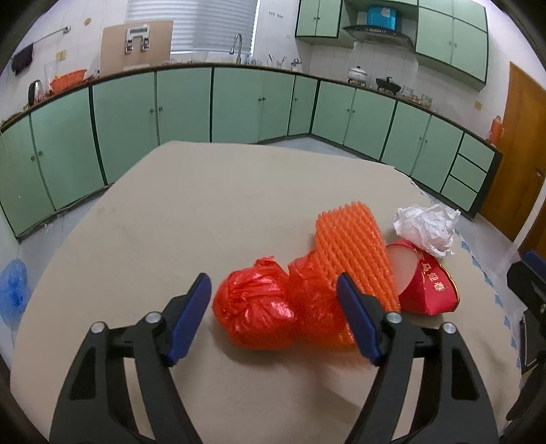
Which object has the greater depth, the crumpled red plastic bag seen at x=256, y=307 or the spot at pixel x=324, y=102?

The spot at pixel x=324, y=102.

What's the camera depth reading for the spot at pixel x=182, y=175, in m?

Approx. 0.29m.

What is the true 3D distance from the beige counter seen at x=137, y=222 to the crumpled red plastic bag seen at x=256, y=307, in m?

Approx. 0.18m.

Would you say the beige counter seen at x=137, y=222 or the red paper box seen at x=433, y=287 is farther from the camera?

The beige counter.

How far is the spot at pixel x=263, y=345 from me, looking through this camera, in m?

Approx. 0.11m.

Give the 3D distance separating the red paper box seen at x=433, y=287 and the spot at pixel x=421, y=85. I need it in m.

Approx. 2.68m.

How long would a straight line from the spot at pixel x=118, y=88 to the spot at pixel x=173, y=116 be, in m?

Approx. 0.47m.

